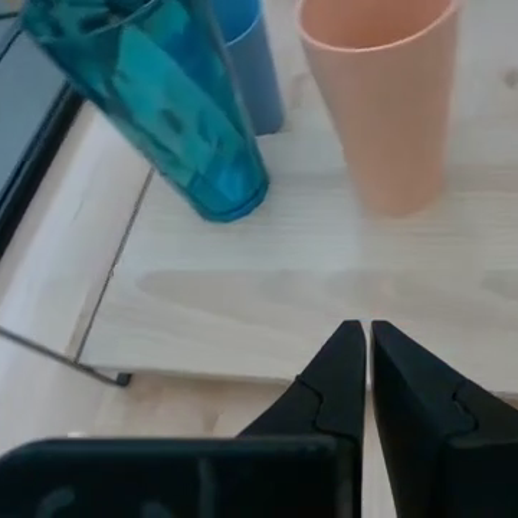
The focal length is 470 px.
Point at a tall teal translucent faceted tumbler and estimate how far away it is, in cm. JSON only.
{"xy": [137, 52], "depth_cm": 21.2}
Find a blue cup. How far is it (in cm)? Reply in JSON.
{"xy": [245, 58], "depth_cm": 36.1}
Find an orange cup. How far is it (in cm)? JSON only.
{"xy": [373, 102], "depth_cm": 21.9}
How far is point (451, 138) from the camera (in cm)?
33.1
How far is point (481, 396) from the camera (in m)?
0.068
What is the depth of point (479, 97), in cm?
40.5
